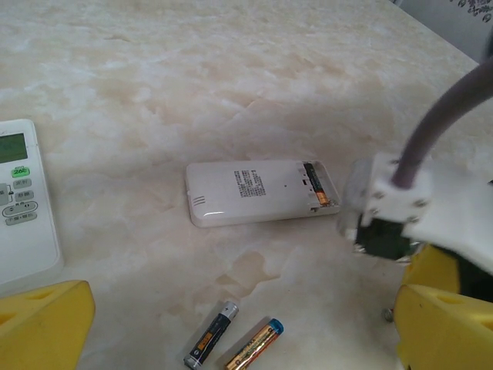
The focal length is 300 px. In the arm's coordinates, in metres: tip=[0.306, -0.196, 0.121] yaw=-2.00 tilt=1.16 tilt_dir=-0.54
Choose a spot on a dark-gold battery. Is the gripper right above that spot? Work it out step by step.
Dark-gold battery: pixel (212, 342)
Where the gripper would land: (201, 359)
Error right in the image ≈ 0.005 m
Error up in the image ≈ 0.009 m
Image right, in the arm's axes = (cos(yaw), sin(yaw)) = (cos(-2.00), sin(-2.00)) = (-0.416, -0.909)
Image up, in the arm's axes = (-sin(yaw), cos(yaw)) = (0.909, -0.416)
Move = error right × image right + error up × image up = 0.005 × (-0.416, -0.909) + 0.009 × (0.909, -0.416) = (0.006, -0.008) m
New position = tip + move = (0.306, -0.196) + (0.006, -0.008) = (0.312, -0.204) m
Distance to move = √(0.006² + (-0.008)²) = 0.010 m
Lined up (within 0.02 m)? 0.010 < 0.02, so yes
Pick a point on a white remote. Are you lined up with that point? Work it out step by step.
White remote: pixel (254, 193)
Where the gripper would land: (201, 359)
Error right in the image ≈ 0.030 m
Error up in the image ≈ 0.113 m
Image right, in the arm's axes = (cos(yaw), sin(yaw)) = (cos(-2.00), sin(-2.00)) = (-0.416, -0.909)
Image up, in the arm's axes = (-sin(yaw), cos(yaw)) = (0.909, -0.416)
Move = error right × image right + error up × image up = 0.030 × (-0.416, -0.909) + 0.113 × (0.909, -0.416) = (0.090, -0.074) m
New position = tip + move = (0.306, -0.196) + (0.090, -0.074) = (0.396, -0.270) m
Distance to move = √(0.090² + (-0.074)²) = 0.117 m
Lined up (within 0.02 m)? 0.117 ≥ 0.02, so no
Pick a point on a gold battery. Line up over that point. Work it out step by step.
Gold battery: pixel (254, 344)
Where the gripper would land: (201, 359)
Error right in the image ≈ 0.031 m
Error up in the image ≈ 0.010 m
Image right, in the arm's axes = (cos(yaw), sin(yaw)) = (cos(-2.00), sin(-2.00)) = (-0.416, -0.909)
Image up, in the arm's axes = (-sin(yaw), cos(yaw)) = (0.909, -0.416)
Move = error right × image right + error up × image up = 0.031 × (-0.416, -0.909) + 0.010 × (0.909, -0.416) = (-0.004, -0.032) m
New position = tip + move = (0.306, -0.196) + (-0.004, -0.032) = (0.302, -0.228) m
Distance to move = √((-0.004)² + (-0.032)²) = 0.032 m
Lined up to begin with (within 0.02 m)? 0.032 ≥ 0.02, so no
